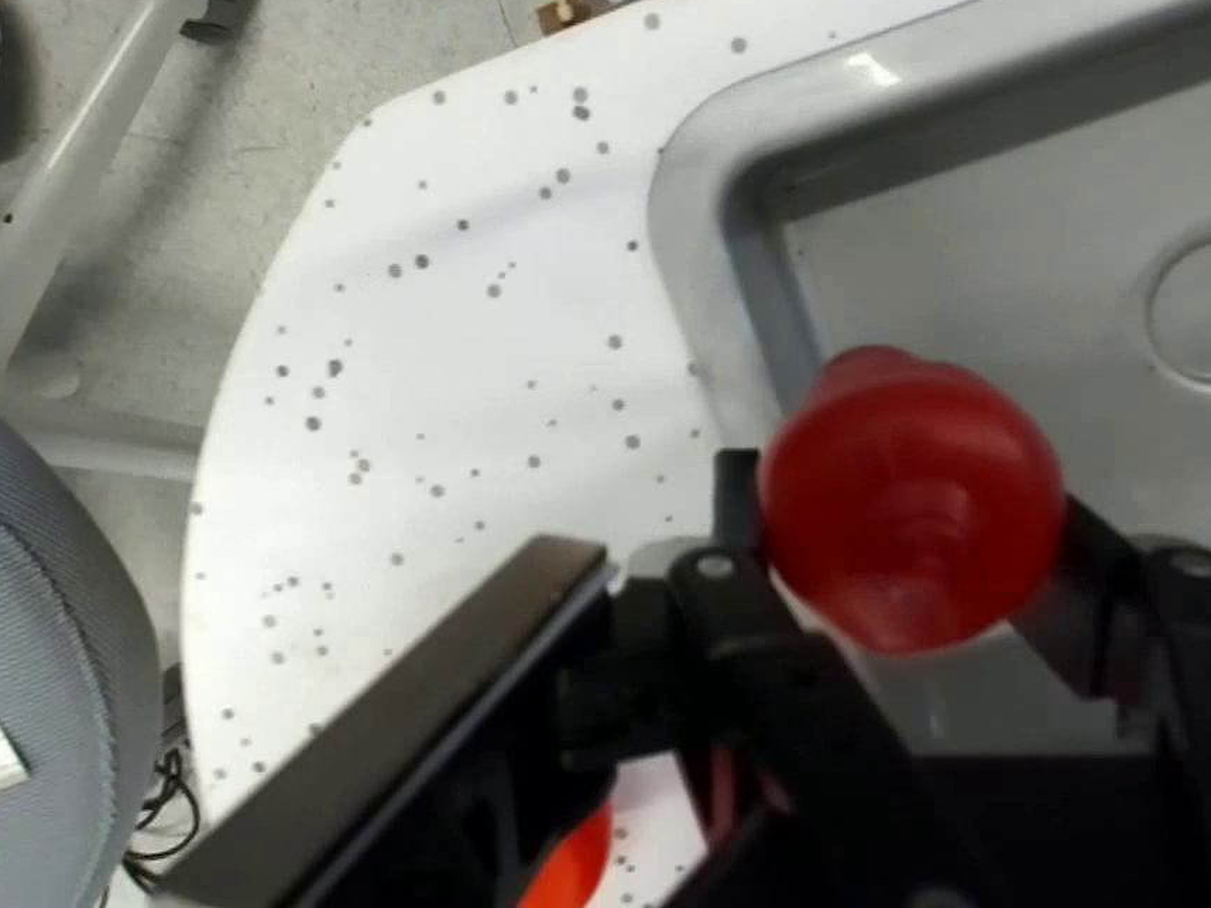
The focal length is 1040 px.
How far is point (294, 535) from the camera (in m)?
0.242
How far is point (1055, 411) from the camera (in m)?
0.280
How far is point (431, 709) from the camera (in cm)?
9.8
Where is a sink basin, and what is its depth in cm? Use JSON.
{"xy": [1004, 243], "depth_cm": 27.0}
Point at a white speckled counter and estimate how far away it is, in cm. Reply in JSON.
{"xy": [469, 386], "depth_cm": 22.7}
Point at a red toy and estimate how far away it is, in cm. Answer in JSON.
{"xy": [915, 493], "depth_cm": 13.0}
